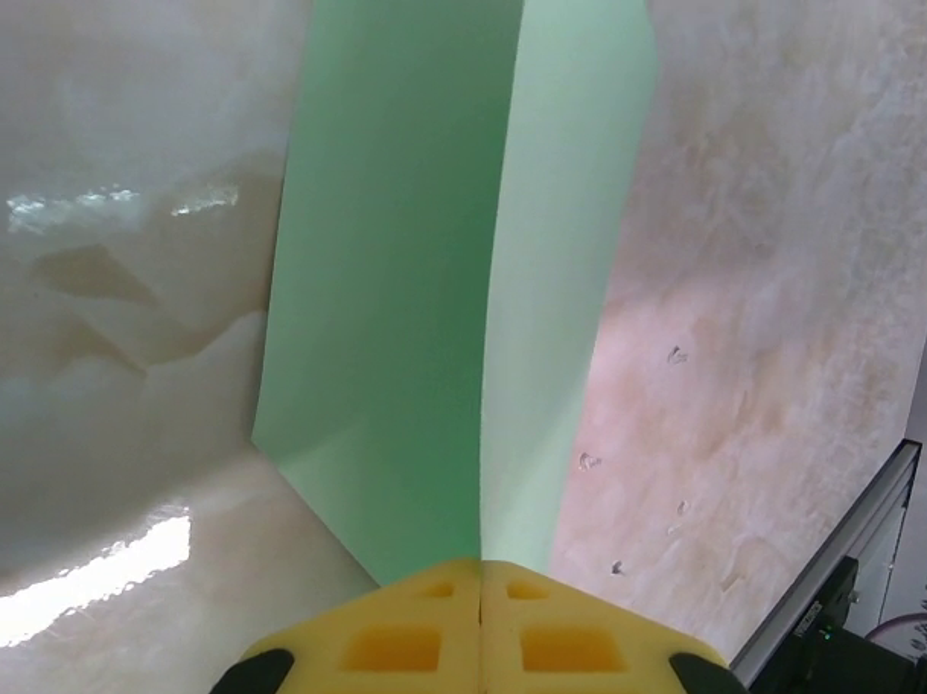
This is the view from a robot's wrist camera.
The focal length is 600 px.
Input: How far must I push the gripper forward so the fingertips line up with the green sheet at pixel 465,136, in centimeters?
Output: The green sheet at pixel 465,136 is 2.0 cm ahead.
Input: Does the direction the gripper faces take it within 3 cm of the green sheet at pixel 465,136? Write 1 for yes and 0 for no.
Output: 0
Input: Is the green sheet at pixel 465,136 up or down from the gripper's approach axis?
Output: Move up.
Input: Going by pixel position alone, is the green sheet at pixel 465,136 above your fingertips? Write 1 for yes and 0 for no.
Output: 1.
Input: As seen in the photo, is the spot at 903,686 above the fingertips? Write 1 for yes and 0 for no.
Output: 0.
